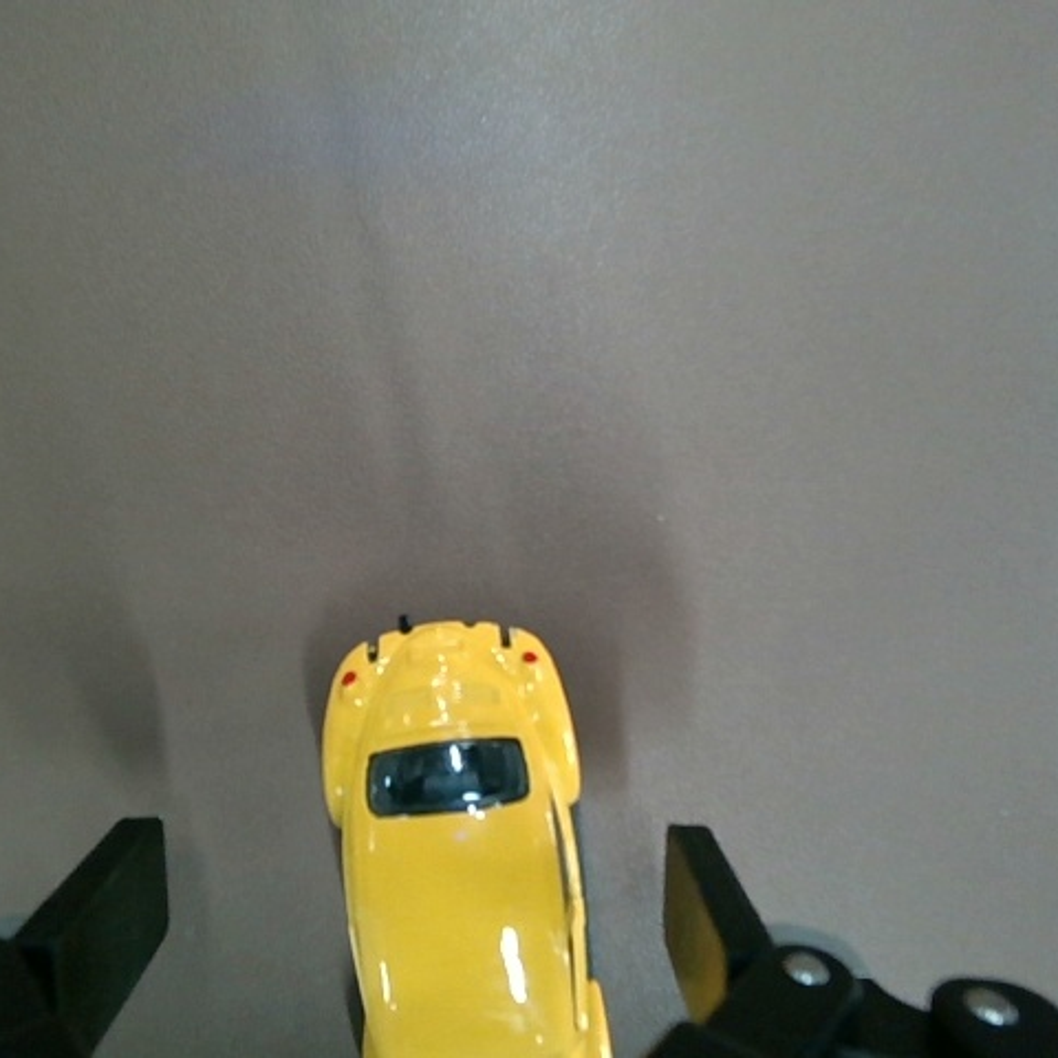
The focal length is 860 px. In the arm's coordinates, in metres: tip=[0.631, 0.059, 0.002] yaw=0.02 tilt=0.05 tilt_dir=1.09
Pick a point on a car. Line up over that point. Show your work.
Car: at (463, 862)
Spot straight below the gripper: (422, 842)
Error right in the image: about 0.008 m
Error up in the image: about 0.007 m (measured parallel to the ground, though from here the point appears below the landing spot)
Image right, in the arm's axes = (cos(yaw), sin(yaw)) = (cos(0.02), sin(0.02)) = (1.000, 0.020)
Image up, in the arm's axes = (-sin(yaw), cos(yaw)) = (-0.020, 1.000)
Move = error right * image right + error up * image up = 0.008 * (1.000, 0.020) + 0.007 * (-0.020, 1.000) = (0.008, 0.007) m
Goal = tip + move = (0.631, 0.059) + (0.008, 0.007) = (0.639, 0.066) m
Length of the move = sqrt(0.008^2 + 0.007^2) = 0.011 m
Lined up before moving (within 0.02 m)? 0.011 < 0.02, so yes
